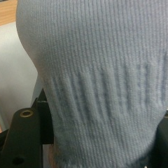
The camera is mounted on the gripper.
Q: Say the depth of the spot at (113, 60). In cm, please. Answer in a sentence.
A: The estimated depth of the spot at (113, 60) from the camera is 5.6 centimeters.
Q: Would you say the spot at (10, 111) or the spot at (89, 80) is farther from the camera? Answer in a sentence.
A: Between the spot at (10, 111) and the spot at (89, 80), the object deeper in the scene is the spot at (10, 111).
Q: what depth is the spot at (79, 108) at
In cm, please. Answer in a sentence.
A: The camera is separated from the spot at (79, 108) by 6.1 centimeters.
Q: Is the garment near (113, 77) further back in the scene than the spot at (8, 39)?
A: No
